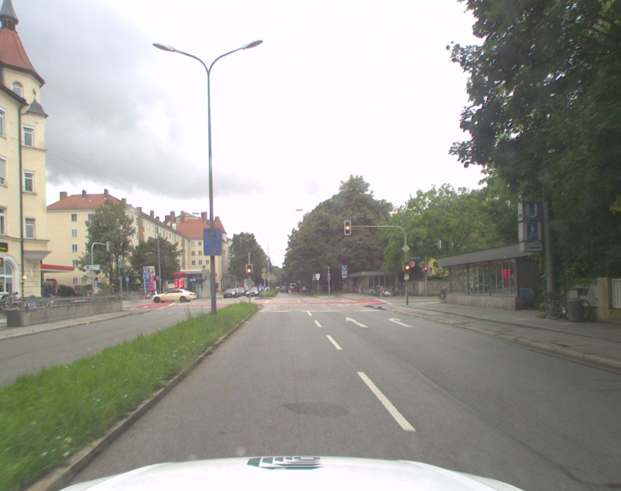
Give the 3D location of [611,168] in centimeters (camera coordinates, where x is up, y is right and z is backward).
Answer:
(140, 571, -920)

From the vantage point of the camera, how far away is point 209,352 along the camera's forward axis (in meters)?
9.73

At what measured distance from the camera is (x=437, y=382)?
703 centimetres

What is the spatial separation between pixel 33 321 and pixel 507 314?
69.0 ft

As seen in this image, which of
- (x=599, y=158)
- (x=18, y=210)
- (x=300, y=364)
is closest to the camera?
(x=300, y=364)

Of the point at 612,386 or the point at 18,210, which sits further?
the point at 18,210

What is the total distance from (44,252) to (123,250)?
1319 inches

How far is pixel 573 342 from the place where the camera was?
1139 cm

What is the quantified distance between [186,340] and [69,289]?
254 ft

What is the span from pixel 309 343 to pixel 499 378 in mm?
5197

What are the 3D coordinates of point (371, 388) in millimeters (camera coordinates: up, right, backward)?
(-2084, 878, -6521)

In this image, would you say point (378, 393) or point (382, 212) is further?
point (382, 212)

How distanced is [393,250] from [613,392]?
4475 cm

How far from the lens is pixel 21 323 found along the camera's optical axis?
18232 millimetres

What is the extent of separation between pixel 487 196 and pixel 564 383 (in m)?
24.0

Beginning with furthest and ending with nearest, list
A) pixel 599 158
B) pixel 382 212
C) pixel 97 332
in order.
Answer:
pixel 382 212 → pixel 97 332 → pixel 599 158

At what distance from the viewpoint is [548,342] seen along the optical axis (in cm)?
1172

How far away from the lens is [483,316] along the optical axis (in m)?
19.7

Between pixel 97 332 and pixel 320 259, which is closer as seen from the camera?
pixel 97 332

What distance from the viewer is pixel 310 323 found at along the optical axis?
17.9 meters

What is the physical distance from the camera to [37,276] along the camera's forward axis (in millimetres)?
34141

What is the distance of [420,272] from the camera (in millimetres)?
56508

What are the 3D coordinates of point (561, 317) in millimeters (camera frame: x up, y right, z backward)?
(-2661, 9041, -16872)
